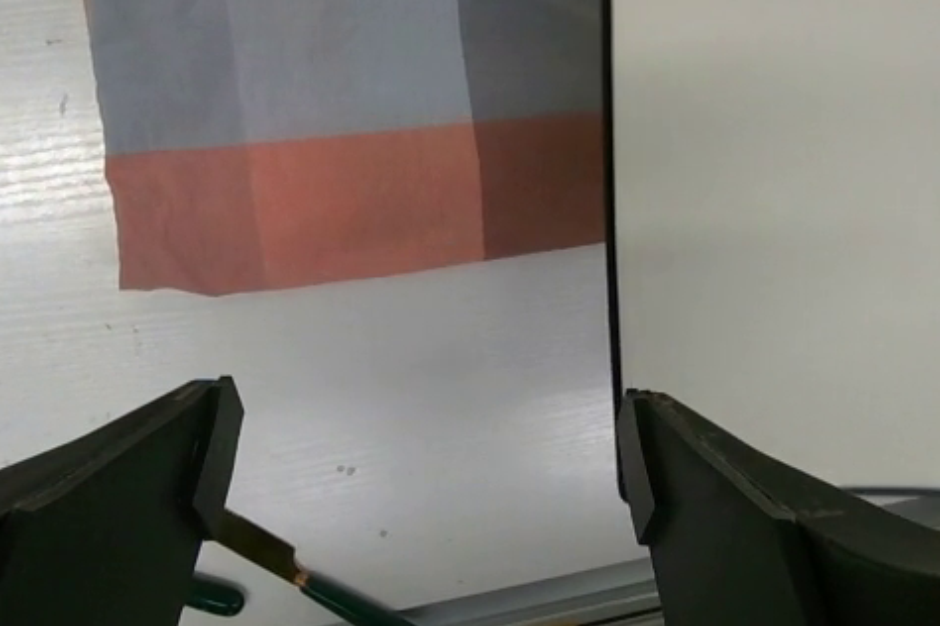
Is the cloth at column 318, row 52 to your left, gripper-wise?
Yep
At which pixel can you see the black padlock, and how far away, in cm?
This image doesn't seem to have a black padlock in it.
